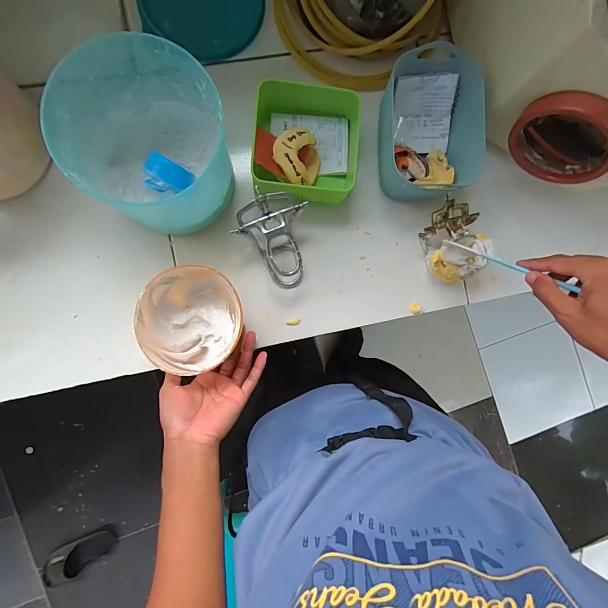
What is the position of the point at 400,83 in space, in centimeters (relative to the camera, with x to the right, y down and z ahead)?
(12.8, -29.1, 46.0)

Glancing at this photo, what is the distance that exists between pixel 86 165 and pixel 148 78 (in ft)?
0.39

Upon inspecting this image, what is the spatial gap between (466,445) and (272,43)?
58.8 centimetres

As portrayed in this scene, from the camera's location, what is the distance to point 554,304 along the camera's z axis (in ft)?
1.05

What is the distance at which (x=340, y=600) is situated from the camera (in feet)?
0.66

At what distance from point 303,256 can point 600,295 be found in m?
0.32

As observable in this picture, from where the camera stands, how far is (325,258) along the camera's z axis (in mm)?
489

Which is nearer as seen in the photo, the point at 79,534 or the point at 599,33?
the point at 599,33

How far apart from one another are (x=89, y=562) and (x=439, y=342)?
1479 mm

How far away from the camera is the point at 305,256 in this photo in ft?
1.59

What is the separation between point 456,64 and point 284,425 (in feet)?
1.73

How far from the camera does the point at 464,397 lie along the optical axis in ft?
4.44

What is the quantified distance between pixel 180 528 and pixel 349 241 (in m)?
0.39

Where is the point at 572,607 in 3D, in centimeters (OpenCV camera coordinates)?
(14.7, 16.6, 19.1)

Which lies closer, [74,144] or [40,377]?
[74,144]

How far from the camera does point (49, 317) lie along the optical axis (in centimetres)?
44.7

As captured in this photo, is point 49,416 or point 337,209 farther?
point 49,416

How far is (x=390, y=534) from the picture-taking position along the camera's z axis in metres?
0.26

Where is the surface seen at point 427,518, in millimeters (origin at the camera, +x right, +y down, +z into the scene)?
(96, 168, 272)

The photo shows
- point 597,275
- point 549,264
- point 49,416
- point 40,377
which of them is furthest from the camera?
point 49,416

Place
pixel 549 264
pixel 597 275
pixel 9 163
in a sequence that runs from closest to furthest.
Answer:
1. pixel 597 275
2. pixel 549 264
3. pixel 9 163

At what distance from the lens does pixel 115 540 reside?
1.27 metres

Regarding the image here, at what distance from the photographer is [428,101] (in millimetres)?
477
